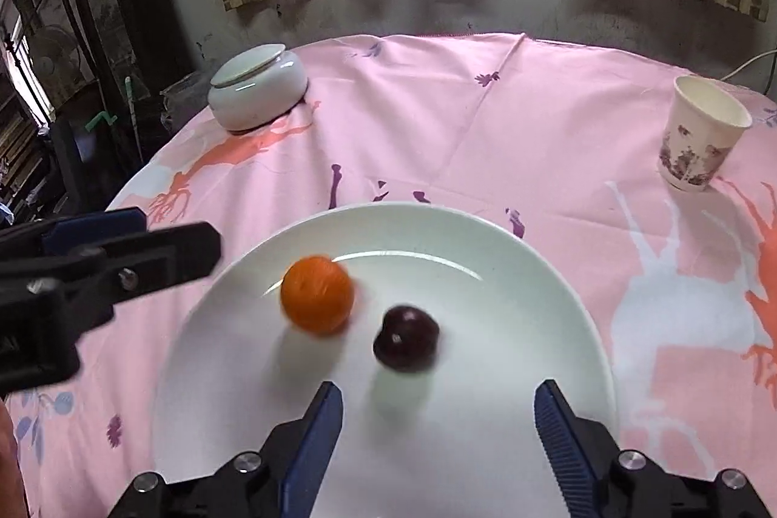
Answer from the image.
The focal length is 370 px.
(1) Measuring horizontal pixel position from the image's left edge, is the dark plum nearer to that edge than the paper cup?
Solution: yes
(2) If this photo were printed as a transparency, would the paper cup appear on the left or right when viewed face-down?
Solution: left
